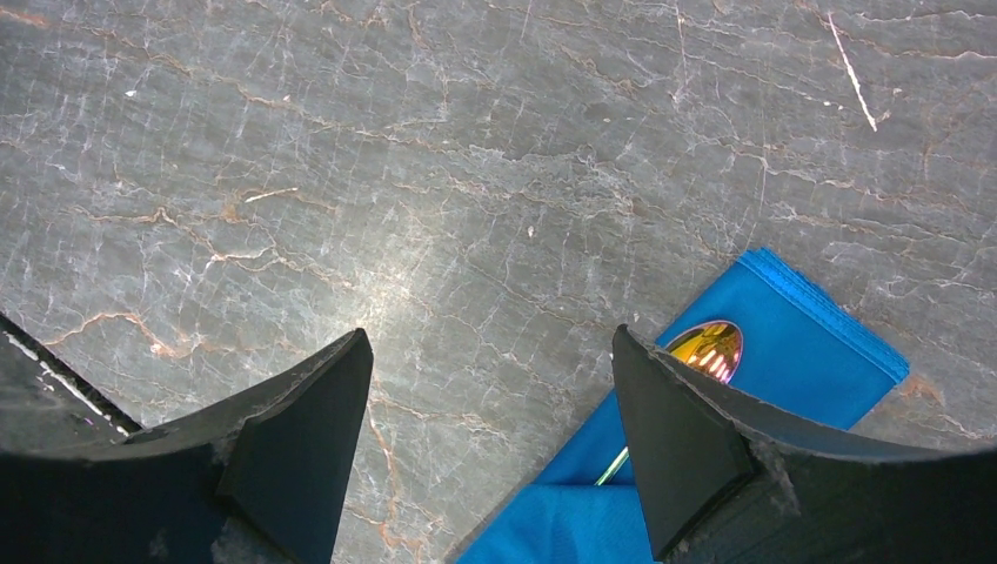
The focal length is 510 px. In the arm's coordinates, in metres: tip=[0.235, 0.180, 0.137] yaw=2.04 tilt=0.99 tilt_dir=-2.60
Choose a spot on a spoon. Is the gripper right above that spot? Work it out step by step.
Spoon: pixel (708, 347)
Going straight down, the gripper lands at: (521, 337)
Offset right in the picture ≈ 0.092 m
Offset up in the picture ≈ -0.005 m
Picture right, in the arm's axes = (cos(yaw), sin(yaw)) = (cos(2.04), sin(2.04)) = (-0.452, 0.892)
Picture up, in the arm's axes = (-sin(yaw), cos(yaw)) = (-0.892, -0.452)
Move = offset right × picture right + offset up × picture up = 0.092 × (-0.452, 0.892) + (-0.005) × (-0.892, -0.452) = (-0.037, 0.084) m
Goal = tip + move = (0.235, 0.180) + (-0.037, 0.084) = (0.198, 0.264) m
Length of the move = √((-0.037)² + 0.084²) = 0.092 m
Lined up (within 0.02 m)? 0.092 ≥ 0.02, so no
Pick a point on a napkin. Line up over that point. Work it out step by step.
Napkin: pixel (822, 369)
Going straight down, the gripper lands at: (521, 337)
Offset right in the picture ≈ 0.143 m
Offset up in the picture ≈ -0.016 m
Picture right, in the arm's axes = (cos(yaw), sin(yaw)) = (cos(2.04), sin(2.04)) = (-0.452, 0.892)
Picture up, in the arm's axes = (-sin(yaw), cos(yaw)) = (-0.892, -0.452)
Move = offset right × picture right + offset up × picture up = 0.143 × (-0.452, 0.892) + (-0.016) × (-0.892, -0.452) = (-0.050, 0.135) m
Goal = tip + move = (0.235, 0.180) + (-0.050, 0.135) = (0.185, 0.315) m
Length of the move = √((-0.050)² + 0.135²) = 0.144 m
Lined up before the move (within 0.02 m)? 0.144 ≥ 0.02, so no
